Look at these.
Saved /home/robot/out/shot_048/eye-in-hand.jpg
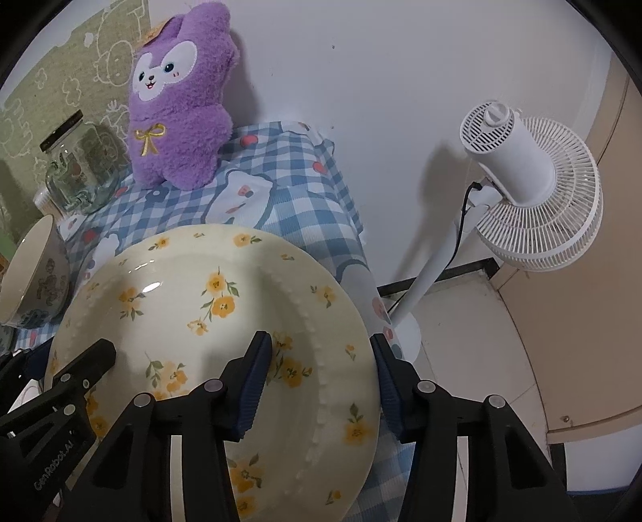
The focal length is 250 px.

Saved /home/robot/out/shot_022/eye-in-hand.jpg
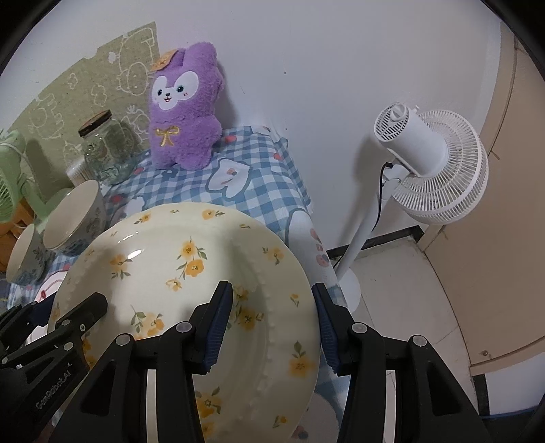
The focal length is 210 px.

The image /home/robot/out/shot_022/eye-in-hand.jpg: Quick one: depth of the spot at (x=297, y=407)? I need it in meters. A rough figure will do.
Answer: 0.07m
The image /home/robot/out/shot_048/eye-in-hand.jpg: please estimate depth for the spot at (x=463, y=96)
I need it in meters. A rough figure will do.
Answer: 0.30m
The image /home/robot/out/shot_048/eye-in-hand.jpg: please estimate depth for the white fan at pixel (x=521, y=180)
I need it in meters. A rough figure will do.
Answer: 0.24m
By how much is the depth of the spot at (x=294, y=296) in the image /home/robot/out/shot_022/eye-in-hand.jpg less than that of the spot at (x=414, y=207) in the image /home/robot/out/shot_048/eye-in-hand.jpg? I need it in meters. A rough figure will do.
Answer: 0.44m
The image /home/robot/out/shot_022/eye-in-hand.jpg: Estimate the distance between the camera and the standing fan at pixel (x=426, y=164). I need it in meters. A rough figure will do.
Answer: 0.32m
